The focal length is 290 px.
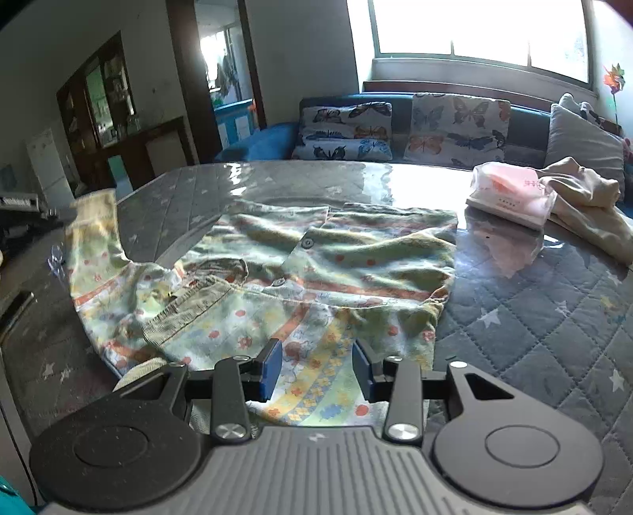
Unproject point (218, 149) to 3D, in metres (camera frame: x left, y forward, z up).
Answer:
(1.030, 2.782, 1.308)

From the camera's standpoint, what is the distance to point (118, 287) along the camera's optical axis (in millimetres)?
302

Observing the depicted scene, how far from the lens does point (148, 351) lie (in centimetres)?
23.2

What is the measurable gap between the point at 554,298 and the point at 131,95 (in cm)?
379.9

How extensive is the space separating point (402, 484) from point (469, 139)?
1841 millimetres

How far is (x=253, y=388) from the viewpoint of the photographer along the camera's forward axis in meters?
0.088

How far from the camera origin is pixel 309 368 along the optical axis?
203mm

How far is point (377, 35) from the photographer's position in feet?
6.476

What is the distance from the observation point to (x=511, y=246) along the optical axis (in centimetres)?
29.9

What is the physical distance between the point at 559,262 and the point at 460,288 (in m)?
0.155

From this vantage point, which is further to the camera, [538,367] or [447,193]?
[447,193]

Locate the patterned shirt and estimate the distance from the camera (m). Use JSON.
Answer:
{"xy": [317, 270], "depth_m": 0.311}

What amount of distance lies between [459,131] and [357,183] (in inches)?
55.18

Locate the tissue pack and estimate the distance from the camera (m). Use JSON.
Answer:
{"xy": [510, 195], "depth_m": 0.328}

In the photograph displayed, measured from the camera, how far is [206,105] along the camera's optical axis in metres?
2.472

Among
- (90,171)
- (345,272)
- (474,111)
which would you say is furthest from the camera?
(90,171)

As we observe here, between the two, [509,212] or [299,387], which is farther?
[509,212]

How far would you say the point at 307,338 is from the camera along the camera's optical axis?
0.223 meters

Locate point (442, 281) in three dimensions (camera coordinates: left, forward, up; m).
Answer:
(-0.116, 0.252, -0.006)
